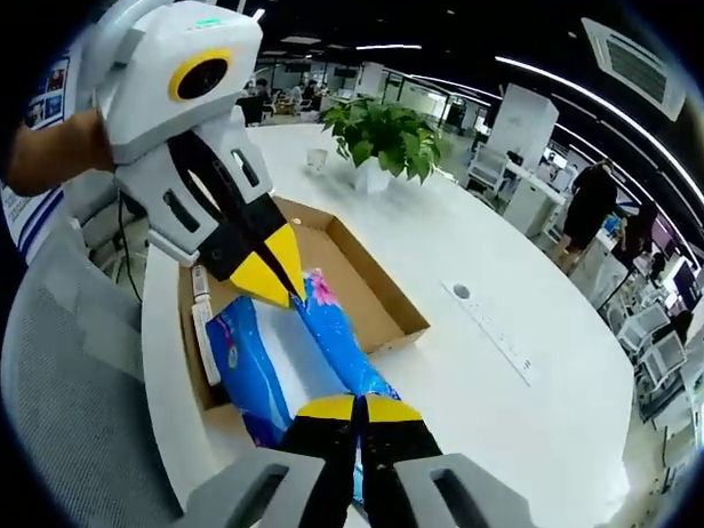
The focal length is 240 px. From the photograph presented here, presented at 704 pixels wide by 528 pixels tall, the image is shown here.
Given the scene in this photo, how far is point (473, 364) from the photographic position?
34.6cm

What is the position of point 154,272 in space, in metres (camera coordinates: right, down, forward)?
(-0.398, 0.009, 0.368)

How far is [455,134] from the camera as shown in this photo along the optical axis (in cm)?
485.3

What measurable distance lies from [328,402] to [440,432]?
27.2 cm

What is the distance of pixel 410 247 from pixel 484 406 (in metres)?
0.384

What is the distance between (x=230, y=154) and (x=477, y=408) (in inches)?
16.49

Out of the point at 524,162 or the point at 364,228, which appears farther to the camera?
the point at 524,162

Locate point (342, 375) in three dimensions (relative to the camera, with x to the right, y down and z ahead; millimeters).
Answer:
(-6, 60, 121)

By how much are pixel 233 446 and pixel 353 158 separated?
63.0 cm

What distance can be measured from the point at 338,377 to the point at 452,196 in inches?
37.62

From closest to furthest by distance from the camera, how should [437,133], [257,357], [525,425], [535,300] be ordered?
[257,357]
[525,425]
[535,300]
[437,133]

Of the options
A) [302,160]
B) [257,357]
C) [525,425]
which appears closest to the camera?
[257,357]

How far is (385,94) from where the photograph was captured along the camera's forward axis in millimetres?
5460

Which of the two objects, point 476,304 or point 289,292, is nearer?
point 289,292

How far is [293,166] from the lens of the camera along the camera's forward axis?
0.840 meters

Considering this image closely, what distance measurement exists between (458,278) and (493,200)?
3.030 meters

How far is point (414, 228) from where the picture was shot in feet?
2.090

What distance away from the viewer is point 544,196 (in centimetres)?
212.4

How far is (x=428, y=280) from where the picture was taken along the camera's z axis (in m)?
0.485

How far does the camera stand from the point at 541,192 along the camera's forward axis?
2150 millimetres

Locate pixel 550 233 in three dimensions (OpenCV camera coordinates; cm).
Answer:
(236.5, -41.6, 216.8)

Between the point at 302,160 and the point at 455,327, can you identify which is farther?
the point at 302,160

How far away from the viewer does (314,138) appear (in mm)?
1226
